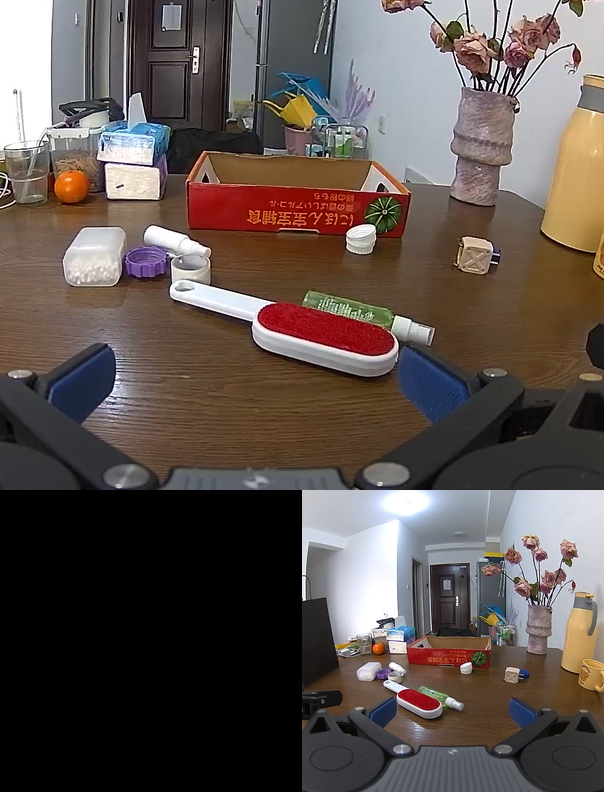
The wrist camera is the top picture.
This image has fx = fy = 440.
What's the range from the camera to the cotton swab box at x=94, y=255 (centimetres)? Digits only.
45.1

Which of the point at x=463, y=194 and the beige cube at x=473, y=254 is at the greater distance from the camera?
point at x=463, y=194

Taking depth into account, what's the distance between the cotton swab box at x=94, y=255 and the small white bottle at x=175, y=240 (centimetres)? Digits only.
11.1

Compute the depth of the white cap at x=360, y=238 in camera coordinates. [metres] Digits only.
0.594

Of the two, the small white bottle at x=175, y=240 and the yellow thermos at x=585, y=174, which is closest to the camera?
small white bottle

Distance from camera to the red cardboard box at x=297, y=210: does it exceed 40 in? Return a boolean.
False

